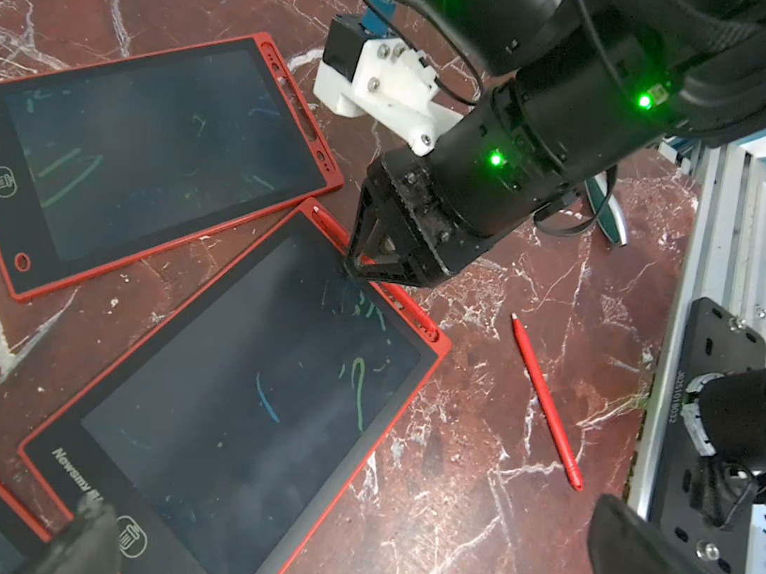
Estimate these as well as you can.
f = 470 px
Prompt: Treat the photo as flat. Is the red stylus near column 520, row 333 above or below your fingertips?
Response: The red stylus near column 520, row 333 appears above the fingertips in the photo.

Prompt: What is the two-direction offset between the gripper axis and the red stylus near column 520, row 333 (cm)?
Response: Move 12.6 centimetres right and 12.6 centimetres down.

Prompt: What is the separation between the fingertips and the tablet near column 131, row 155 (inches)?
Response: It's 11.6 inches.

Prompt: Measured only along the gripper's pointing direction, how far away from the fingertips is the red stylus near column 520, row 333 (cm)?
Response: The red stylus near column 520, row 333 is 22.8 centimetres ahead.

